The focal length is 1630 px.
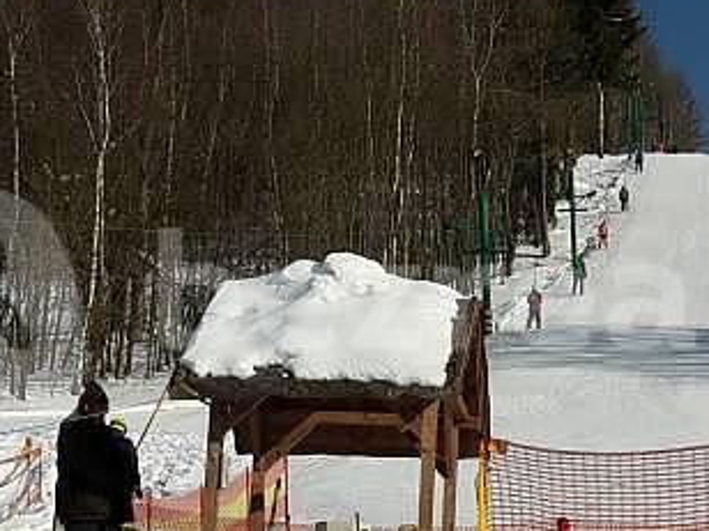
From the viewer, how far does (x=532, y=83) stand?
60193 mm

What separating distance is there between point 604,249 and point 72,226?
58.6 feet

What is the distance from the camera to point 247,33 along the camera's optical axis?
184ft

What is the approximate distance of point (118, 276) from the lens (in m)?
46.3

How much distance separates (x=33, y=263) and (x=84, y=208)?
2.32m

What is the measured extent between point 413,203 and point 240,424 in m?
39.7

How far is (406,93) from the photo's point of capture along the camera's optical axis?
172 feet

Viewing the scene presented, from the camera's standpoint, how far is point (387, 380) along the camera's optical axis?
13.2m

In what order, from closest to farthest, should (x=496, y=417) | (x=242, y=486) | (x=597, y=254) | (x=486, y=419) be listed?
(x=486, y=419) → (x=242, y=486) → (x=496, y=417) → (x=597, y=254)

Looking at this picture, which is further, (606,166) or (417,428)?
(606,166)

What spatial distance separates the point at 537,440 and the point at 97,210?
67.5 feet

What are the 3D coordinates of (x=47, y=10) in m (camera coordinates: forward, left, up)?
(48.22, 8.83, 7.38)

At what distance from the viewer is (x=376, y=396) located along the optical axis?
13.3 meters

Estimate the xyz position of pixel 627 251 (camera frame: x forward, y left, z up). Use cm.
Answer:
(5279, -890, 45)

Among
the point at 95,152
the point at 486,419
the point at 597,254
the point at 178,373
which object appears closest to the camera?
the point at 178,373

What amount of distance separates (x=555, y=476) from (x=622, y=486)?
90 cm

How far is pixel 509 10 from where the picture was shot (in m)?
57.8

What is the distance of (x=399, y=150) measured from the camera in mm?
51977

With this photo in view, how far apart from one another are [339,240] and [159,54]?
26.0 ft

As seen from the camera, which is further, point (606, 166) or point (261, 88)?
point (606, 166)

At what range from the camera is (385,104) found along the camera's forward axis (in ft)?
174

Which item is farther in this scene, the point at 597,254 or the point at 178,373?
the point at 597,254

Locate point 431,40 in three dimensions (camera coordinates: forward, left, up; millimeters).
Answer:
(54176, -2580, 7457)
